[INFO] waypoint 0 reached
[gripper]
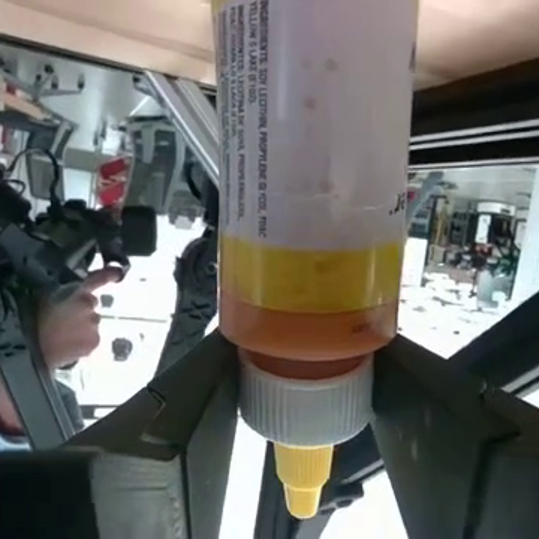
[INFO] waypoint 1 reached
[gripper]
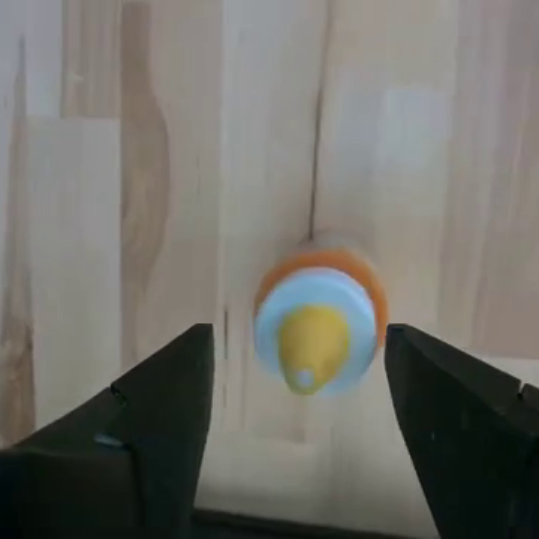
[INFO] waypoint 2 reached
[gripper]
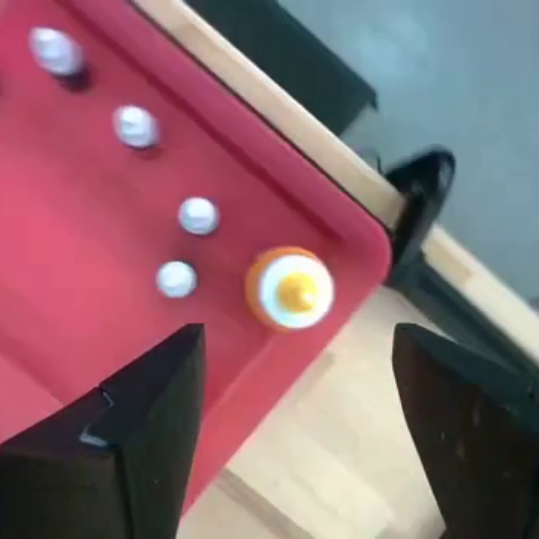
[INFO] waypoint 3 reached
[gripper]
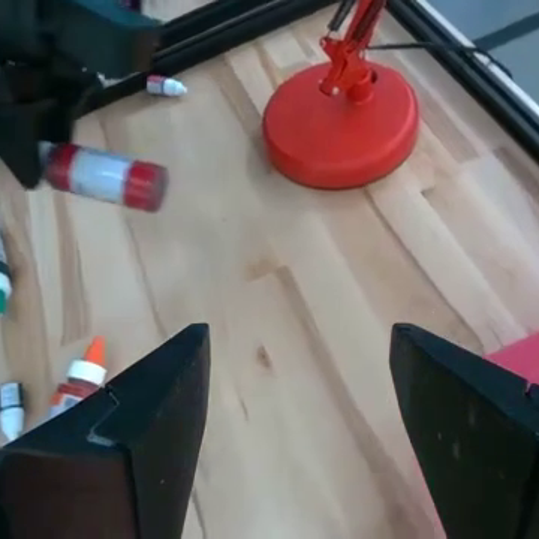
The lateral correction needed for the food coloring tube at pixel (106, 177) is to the left.
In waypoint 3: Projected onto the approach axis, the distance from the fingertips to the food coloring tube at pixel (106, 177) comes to 235 mm.
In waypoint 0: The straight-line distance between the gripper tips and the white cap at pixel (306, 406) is 21 mm.
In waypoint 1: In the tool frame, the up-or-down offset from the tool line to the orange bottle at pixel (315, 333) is 9 mm up.
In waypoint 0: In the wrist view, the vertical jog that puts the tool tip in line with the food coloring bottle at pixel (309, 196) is 38 mm up.
